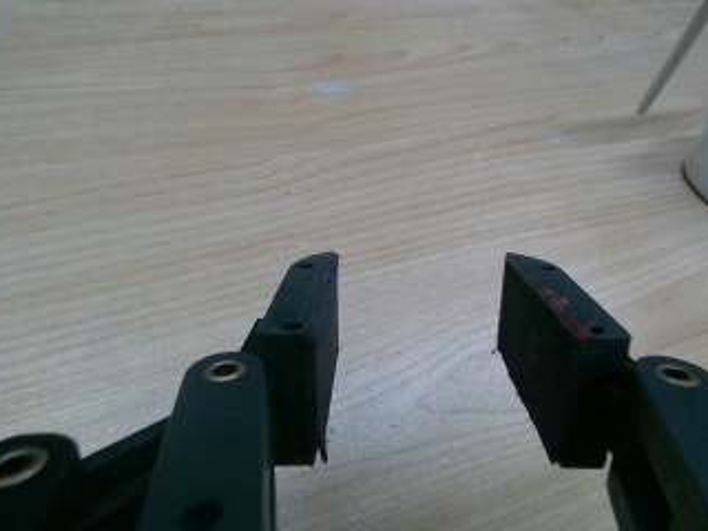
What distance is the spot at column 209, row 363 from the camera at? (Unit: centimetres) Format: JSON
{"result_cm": 6.9}
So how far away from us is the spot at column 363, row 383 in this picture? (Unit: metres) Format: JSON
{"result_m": 0.142}
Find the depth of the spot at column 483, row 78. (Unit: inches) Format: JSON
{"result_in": 11.3}
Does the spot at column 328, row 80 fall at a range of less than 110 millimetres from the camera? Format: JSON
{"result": false}
